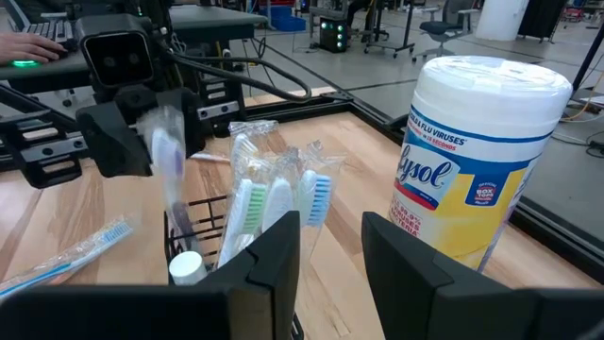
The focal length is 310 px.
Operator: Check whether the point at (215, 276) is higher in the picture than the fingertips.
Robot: No
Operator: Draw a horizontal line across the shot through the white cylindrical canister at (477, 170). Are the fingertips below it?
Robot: Yes
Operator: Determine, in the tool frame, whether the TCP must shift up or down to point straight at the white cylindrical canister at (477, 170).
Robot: Down
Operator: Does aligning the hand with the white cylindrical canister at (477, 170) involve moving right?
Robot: Yes
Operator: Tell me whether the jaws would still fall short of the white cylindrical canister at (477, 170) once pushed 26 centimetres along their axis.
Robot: No
